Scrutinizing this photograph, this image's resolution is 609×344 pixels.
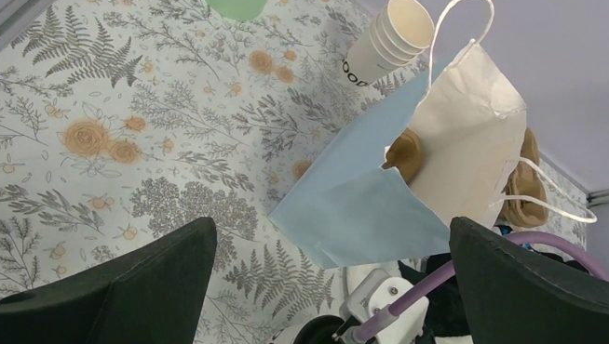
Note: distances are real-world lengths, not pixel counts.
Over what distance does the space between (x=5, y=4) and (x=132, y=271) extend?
54.5 cm

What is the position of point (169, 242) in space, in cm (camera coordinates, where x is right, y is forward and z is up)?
(-3.8, 11.7, -2.0)

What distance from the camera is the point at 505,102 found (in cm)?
46.2

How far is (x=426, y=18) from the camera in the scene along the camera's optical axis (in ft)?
1.920

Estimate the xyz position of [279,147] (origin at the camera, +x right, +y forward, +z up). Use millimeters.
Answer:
(-34, 594, 36)

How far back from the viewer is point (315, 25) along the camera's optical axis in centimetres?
69.5

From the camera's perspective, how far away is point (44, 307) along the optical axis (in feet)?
0.226

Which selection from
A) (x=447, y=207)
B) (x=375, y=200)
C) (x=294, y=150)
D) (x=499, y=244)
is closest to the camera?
(x=499, y=244)

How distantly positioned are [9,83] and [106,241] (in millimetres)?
202

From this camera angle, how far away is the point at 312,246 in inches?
20.74

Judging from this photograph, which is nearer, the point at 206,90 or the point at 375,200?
the point at 375,200

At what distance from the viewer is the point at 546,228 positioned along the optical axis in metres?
0.841

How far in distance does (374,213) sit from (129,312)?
32.0cm

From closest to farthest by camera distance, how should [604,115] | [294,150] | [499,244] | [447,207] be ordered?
[499,244] < [447,207] < [294,150] < [604,115]

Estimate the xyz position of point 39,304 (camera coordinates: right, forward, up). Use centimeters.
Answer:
(-4.5, 7.2, -2.3)

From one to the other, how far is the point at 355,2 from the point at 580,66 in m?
0.448

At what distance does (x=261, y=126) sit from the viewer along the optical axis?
0.589 meters

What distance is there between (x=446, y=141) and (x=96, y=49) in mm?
466

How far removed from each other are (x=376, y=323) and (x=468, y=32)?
2.173ft

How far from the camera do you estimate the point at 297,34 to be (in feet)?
2.202

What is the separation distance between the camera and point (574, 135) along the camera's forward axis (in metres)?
0.856

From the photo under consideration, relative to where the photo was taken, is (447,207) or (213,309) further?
(213,309)

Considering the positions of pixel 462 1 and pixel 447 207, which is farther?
pixel 462 1
